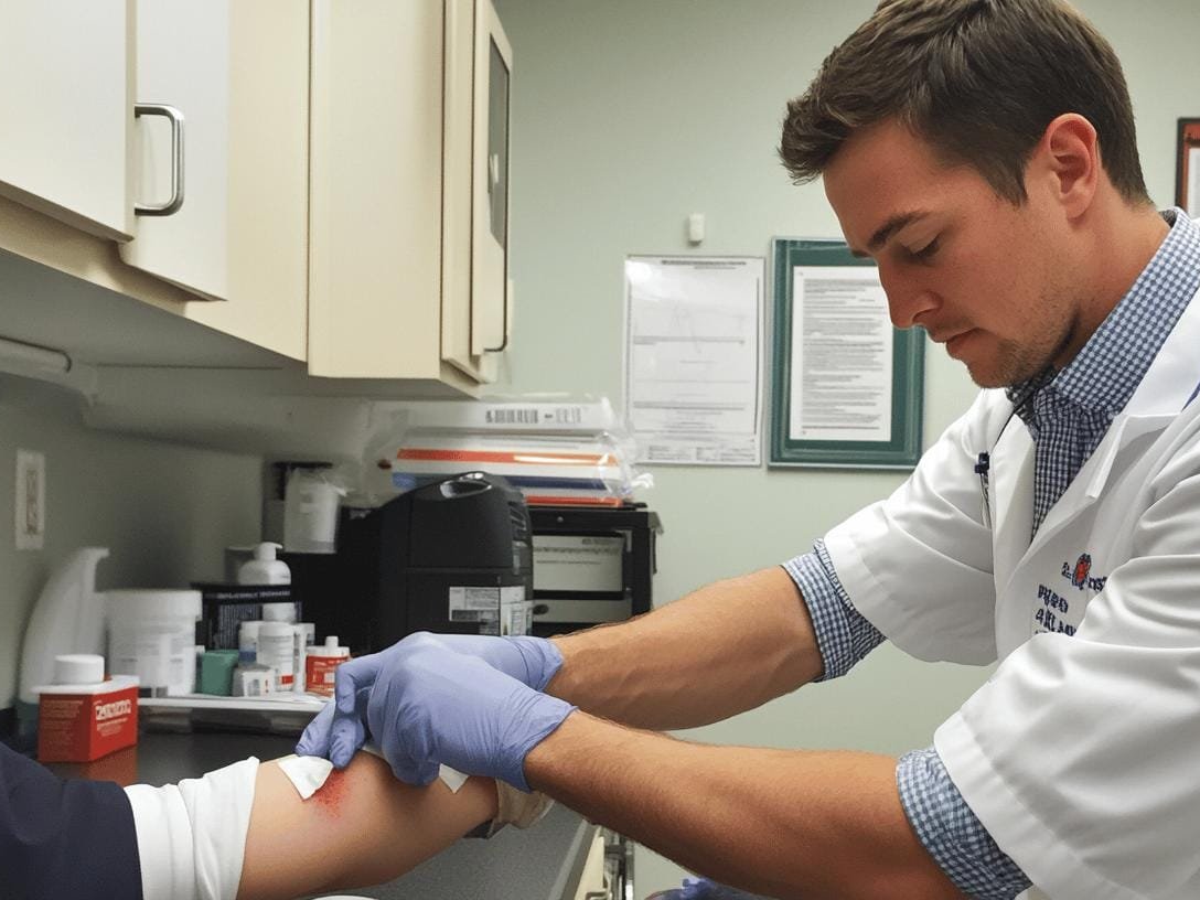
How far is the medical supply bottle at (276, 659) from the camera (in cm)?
163.7
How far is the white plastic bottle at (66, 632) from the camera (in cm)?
154.0
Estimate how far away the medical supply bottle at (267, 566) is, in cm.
177.7
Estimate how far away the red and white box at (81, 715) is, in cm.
139.7
